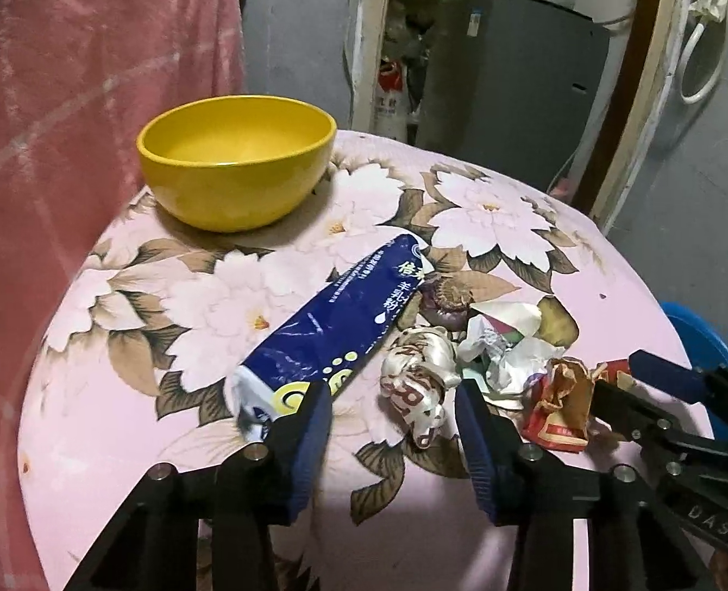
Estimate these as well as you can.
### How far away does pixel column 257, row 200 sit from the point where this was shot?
About 176 millimeters

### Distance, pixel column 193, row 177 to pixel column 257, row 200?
About 40 millimeters

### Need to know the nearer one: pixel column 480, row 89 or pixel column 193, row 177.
Pixel column 193, row 177

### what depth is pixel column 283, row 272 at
About 190 millimeters

